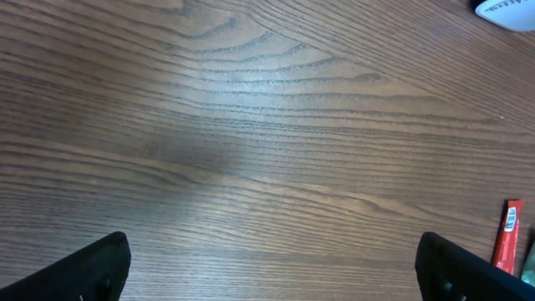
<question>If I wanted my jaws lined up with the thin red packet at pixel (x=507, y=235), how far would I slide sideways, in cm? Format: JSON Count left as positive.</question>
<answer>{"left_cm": -33}</answer>
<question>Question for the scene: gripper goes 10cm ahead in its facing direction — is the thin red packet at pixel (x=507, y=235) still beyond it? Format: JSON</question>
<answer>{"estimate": true}</answer>
